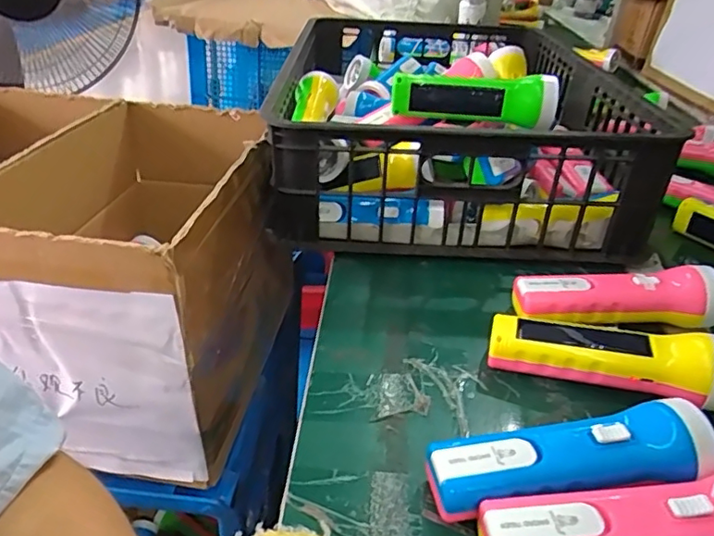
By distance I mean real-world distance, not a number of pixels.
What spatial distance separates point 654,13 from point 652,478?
126.0 cm

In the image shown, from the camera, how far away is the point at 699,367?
0.39 m

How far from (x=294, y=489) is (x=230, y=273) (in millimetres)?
245

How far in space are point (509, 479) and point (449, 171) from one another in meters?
0.36

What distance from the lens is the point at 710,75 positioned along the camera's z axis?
1163 millimetres

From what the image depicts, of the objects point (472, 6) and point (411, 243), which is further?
point (472, 6)

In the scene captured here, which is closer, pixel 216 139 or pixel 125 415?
pixel 125 415

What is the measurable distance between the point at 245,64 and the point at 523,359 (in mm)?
1250

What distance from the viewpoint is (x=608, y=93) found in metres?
0.67

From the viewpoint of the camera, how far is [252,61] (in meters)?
1.44

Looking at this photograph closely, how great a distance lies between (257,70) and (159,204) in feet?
2.54

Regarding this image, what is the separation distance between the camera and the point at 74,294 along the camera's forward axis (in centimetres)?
44.1

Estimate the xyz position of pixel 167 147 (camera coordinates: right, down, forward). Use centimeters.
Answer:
(-24.8, -15.8, 74.1)

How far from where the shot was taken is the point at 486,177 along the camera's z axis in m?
0.55

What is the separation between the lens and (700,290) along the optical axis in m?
0.47

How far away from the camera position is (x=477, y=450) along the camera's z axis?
33.2 centimetres

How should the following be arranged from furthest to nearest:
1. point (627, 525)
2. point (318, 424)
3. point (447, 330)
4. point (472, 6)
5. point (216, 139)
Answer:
point (472, 6)
point (216, 139)
point (447, 330)
point (318, 424)
point (627, 525)

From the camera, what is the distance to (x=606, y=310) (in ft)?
1.58

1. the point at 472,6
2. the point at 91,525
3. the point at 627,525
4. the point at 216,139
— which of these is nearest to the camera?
the point at 91,525

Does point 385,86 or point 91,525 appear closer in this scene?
point 91,525

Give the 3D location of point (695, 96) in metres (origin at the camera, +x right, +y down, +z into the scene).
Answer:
(0.640, -0.324, 1.098)

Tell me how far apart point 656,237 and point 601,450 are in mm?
433

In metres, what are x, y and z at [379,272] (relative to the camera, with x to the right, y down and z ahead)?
(0.022, 0.005, 0.560)
